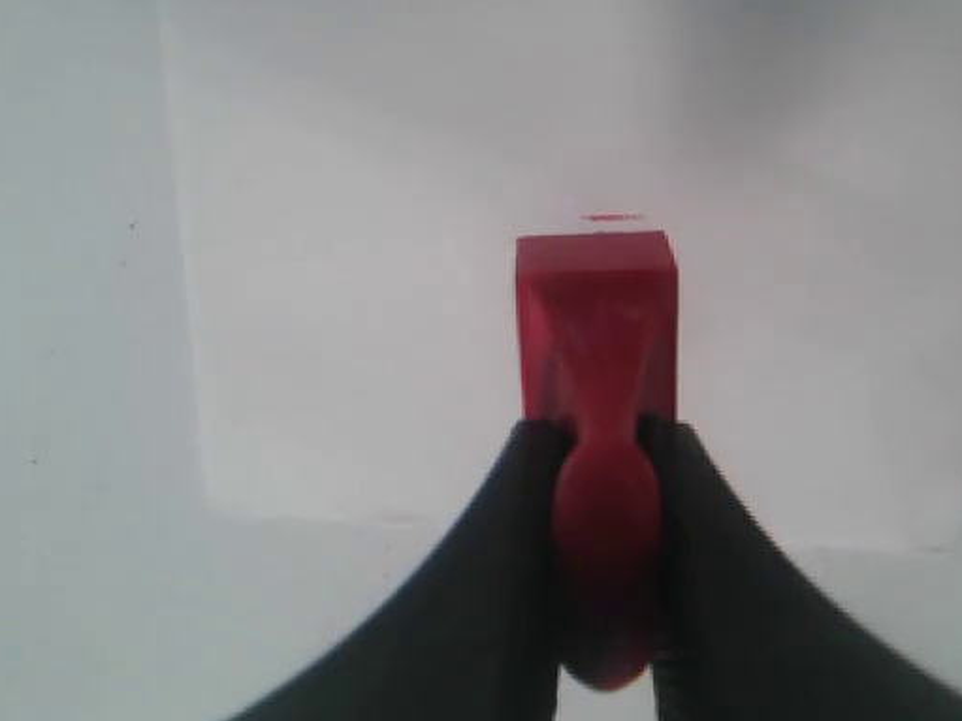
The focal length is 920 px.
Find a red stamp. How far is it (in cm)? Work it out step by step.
Location: (593, 294)
Opposite edges: (596, 234), (596, 688)
Apparent size = 688 − 234 = 454 px
Physical size ≈ 5.3 cm
Distance = focal length × physical size ÷ apparent size = 920 × 5.3 ÷ 454 = 10.7 cm
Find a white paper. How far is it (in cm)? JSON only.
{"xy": [332, 209], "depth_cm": 16.6}
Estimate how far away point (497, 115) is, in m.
0.160
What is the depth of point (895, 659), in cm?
6.9
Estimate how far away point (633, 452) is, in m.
0.098
